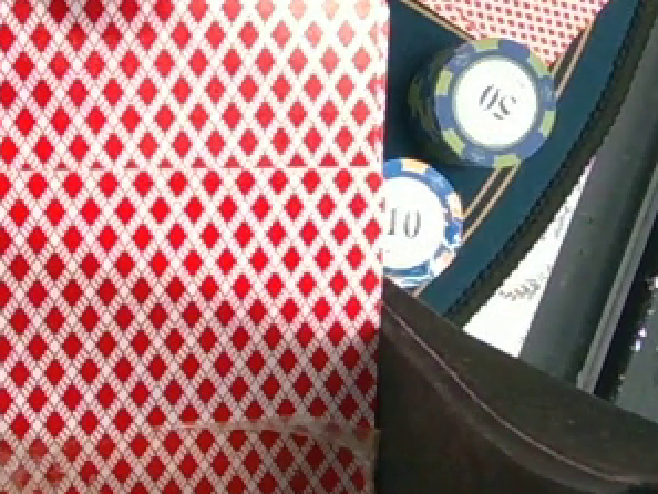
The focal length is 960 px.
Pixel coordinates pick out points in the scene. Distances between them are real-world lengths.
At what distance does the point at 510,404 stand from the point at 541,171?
252 millimetres

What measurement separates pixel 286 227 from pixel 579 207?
259 mm

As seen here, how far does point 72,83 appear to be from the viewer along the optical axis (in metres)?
0.101

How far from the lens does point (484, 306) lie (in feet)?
1.102

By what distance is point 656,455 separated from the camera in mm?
79

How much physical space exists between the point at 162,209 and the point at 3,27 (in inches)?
1.06

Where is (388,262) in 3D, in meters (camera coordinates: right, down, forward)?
(0.017, 0.004, 0.303)

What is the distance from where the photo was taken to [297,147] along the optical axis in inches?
4.37

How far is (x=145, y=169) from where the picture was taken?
10.5 centimetres

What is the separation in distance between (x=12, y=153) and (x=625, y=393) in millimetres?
299

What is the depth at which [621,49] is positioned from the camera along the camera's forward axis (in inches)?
13.48

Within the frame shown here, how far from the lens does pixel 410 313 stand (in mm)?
122

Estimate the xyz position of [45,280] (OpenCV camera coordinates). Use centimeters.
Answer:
(-3.2, 0.4, 10.4)

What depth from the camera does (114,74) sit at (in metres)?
0.102

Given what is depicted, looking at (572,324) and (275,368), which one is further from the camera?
(572,324)

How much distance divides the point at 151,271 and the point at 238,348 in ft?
0.045

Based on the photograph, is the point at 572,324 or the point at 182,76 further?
the point at 572,324

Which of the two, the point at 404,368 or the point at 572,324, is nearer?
the point at 404,368

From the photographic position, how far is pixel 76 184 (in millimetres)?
103

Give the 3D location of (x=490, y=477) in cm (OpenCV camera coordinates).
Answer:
(1.3, 1.9, 8.7)
